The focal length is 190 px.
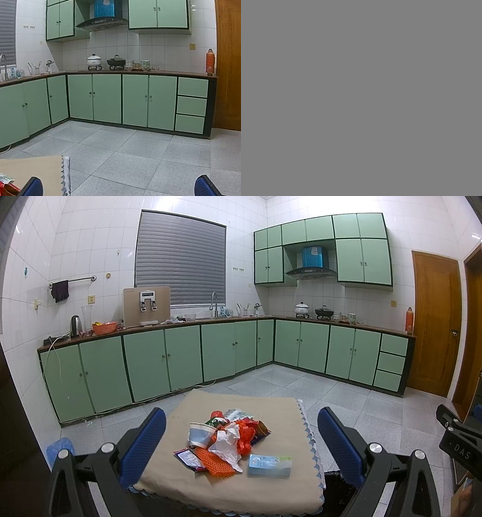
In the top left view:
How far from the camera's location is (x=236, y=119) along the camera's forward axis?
2482 mm

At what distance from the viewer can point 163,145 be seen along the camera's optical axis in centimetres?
207.6

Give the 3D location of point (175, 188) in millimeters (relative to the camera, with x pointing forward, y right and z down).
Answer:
(1304, 438, 698)

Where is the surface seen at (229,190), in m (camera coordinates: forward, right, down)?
(1.208, 0.896, 0.714)

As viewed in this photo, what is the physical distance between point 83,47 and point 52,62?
616 mm

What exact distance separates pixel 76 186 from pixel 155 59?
217.8 cm

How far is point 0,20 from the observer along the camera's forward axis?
7.208 ft

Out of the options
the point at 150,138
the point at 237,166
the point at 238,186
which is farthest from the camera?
the point at 150,138

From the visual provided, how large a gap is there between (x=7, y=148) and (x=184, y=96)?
2269 mm

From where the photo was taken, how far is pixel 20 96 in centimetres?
209.6

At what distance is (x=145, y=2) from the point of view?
2.30 metres

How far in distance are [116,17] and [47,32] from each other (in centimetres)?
137.9

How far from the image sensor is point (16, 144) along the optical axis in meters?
2.10

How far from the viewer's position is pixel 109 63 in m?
2.79

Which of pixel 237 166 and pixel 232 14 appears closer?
pixel 237 166

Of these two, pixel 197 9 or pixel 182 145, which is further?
pixel 197 9

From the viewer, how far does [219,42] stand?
2.42 m

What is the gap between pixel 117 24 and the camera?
8.934 ft

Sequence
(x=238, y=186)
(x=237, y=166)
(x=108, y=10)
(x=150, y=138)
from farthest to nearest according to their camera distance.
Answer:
(x=108, y=10), (x=150, y=138), (x=237, y=166), (x=238, y=186)

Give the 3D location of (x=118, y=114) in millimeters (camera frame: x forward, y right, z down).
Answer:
(2663, -26, 225)

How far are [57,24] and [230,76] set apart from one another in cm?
291.0

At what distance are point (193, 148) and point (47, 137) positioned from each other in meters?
1.85

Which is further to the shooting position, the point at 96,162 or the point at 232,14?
the point at 232,14
